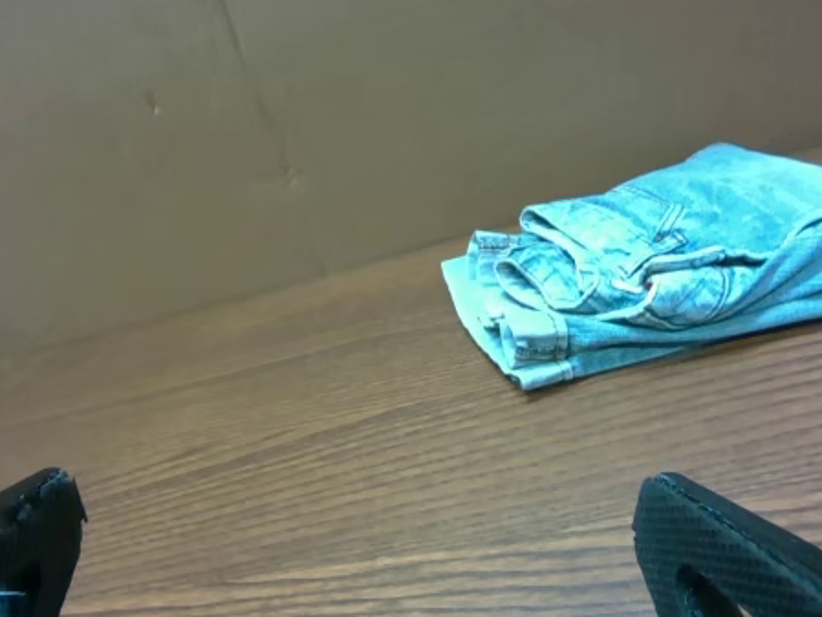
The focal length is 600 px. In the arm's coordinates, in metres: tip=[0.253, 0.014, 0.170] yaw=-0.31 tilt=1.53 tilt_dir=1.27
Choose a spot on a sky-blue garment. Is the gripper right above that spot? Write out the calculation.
Sky-blue garment: pixel (747, 242)
Where the gripper would land: below the image
Error right in the image ≈ 0.223 m
Error up in the image ≈ 0.296 m
Image right, in the arm's axes = (cos(yaw), sin(yaw)) = (cos(-0.31), sin(-0.31)) = (0.952, -0.305)
Image up, in the arm's axes = (-sin(yaw), cos(yaw)) = (0.305, 0.952)
Move = error right × image right + error up × image up = 0.223 × (0.952, -0.305) + 0.296 × (0.305, 0.952) = (0.303, 0.214) m
New position = tip + move = (0.253, 0.014) + (0.303, 0.214) = (0.556, 0.228) m
Length of the move = √(0.303² + 0.214²) = 0.371 m
Lined up (within 0.02 m)? 0.371 ≥ 0.02, so no
